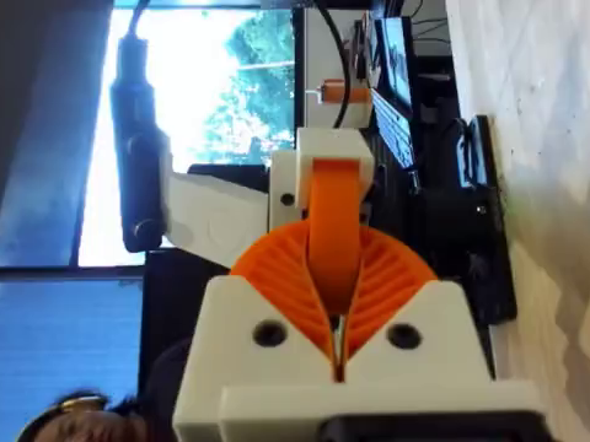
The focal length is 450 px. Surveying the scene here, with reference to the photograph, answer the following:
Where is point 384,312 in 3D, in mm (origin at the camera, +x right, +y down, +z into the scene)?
(24, 25, 120)

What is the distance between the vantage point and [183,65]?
10.486ft

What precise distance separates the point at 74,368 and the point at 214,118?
5.598 feet

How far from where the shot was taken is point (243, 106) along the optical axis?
307.6 centimetres

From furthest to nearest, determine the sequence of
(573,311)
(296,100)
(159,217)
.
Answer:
(296,100), (159,217), (573,311)

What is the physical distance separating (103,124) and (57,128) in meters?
0.260

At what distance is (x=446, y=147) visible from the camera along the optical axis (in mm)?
566

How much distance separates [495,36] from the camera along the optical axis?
15.69 inches

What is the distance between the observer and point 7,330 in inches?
92.54

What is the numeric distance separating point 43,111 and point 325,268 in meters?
3.118

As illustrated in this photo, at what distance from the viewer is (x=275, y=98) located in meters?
3.071

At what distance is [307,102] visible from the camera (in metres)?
2.584

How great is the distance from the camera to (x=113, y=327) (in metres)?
2.347

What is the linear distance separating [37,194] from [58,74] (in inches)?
31.82

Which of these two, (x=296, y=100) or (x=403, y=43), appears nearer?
(x=403, y=43)

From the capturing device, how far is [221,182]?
330mm

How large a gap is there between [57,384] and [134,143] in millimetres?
2362

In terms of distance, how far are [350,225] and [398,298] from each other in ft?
0.104

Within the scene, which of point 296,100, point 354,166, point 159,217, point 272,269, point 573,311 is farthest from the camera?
point 296,100

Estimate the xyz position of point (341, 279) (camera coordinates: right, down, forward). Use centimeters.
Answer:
(1.4, 1.8, 13.9)

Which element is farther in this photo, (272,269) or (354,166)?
(354,166)

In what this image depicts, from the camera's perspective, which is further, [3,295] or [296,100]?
[296,100]

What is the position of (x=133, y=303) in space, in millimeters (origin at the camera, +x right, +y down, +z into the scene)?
(-829, 428, 2385)
